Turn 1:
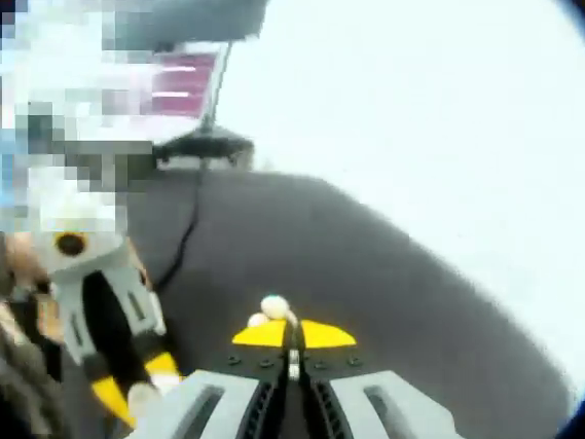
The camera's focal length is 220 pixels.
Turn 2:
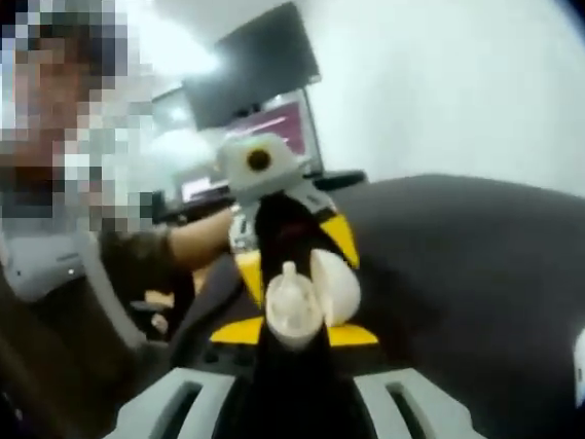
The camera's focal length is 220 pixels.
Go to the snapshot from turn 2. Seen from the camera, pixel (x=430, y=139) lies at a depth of sixty-six centimetres.
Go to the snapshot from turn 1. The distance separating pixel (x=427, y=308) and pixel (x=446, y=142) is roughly forty centimetres.
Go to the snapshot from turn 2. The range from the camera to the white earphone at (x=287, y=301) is ten centimetres.
